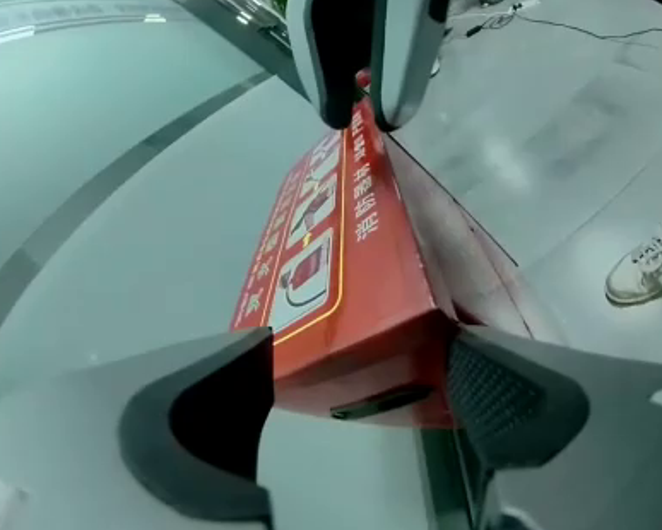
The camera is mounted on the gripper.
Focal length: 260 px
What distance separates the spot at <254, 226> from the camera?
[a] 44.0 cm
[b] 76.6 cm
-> [a]
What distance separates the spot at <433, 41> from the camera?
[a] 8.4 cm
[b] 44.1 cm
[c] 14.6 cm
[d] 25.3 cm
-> [a]
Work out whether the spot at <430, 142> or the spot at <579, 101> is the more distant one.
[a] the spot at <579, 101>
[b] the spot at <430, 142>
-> [b]
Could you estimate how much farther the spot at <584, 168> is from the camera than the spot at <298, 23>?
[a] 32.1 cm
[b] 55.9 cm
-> [a]
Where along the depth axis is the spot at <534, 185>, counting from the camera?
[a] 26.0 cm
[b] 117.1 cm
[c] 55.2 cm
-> [c]
